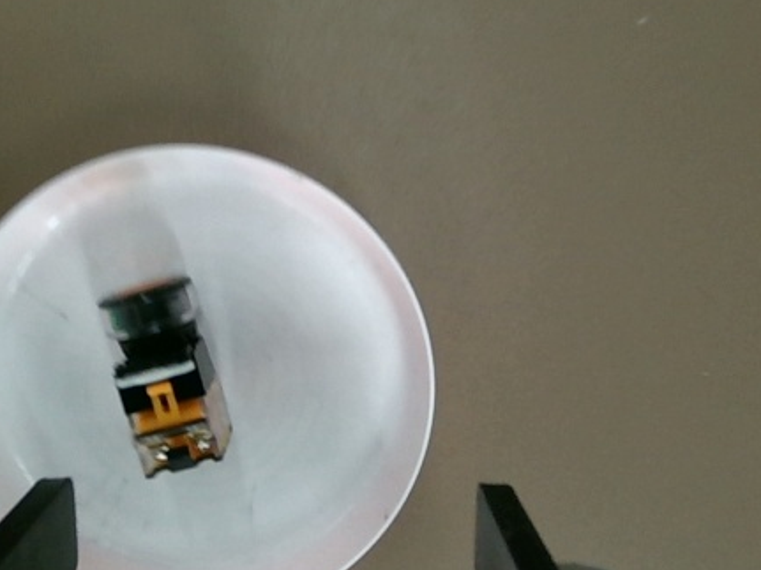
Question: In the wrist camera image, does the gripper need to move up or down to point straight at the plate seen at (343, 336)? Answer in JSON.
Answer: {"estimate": "up"}

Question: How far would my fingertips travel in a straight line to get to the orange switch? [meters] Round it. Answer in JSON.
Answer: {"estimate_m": 0.09}

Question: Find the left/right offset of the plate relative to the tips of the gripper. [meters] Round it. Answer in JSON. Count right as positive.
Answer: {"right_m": 0.02}

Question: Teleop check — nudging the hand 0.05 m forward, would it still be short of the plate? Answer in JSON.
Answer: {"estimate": true}

